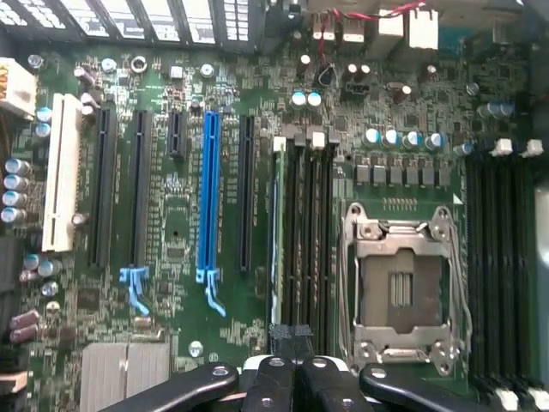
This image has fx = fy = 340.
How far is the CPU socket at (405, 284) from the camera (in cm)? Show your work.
Physical size ≈ 8.4 cm
Edges: (402, 362), (408, 221)
Apparent size = √((408 − 402)² + (362 − 221)²) = 141 px
Distance from the camera = focal length × physical size ÷ apparent size = 340 × 8.4 ÷ 141 = 20.3 cm
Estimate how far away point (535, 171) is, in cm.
21.6
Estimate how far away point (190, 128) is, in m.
0.20
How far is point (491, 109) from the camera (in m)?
0.21
